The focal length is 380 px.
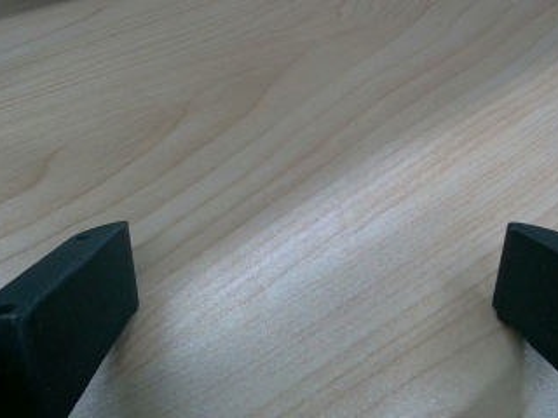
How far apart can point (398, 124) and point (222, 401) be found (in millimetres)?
144

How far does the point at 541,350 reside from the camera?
0.085m

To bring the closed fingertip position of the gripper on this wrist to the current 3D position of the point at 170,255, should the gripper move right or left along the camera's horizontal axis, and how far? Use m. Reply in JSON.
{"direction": "left", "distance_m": 0.051}

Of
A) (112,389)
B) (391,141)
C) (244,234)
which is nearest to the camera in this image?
(112,389)

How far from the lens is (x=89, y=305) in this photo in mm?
79

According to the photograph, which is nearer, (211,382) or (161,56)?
(211,382)

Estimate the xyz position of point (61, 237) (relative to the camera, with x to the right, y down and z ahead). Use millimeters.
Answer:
(-82, 11, 144)

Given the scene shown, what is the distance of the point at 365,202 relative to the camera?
15.6 cm

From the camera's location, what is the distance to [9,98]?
19.3 centimetres

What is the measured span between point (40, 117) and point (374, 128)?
162 millimetres

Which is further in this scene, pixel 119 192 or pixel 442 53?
pixel 442 53

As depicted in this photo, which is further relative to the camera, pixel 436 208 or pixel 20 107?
pixel 20 107

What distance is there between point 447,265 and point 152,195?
119mm

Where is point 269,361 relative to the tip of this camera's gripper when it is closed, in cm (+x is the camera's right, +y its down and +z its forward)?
(-1.3, 4.0, 0.5)

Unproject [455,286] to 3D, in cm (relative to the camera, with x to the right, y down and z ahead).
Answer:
(6.3, 2.8, 13.3)

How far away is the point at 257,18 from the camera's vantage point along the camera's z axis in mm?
244

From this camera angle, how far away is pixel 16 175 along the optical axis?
0.533ft

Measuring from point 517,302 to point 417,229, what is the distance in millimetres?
59

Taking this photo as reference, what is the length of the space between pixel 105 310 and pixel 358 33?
217mm

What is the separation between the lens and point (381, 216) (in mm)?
152

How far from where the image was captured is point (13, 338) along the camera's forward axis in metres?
0.061

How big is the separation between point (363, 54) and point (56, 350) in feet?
0.694

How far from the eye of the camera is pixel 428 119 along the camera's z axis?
0.188 meters

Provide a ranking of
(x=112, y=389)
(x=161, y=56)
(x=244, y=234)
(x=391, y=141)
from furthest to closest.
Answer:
1. (x=161, y=56)
2. (x=391, y=141)
3. (x=244, y=234)
4. (x=112, y=389)

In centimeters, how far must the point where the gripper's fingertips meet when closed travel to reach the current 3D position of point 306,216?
3.8

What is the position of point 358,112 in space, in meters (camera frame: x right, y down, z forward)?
(0.040, -0.049, 0.190)

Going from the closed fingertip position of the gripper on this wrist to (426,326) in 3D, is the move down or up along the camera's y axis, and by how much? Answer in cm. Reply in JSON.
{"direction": "down", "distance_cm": 3.1}
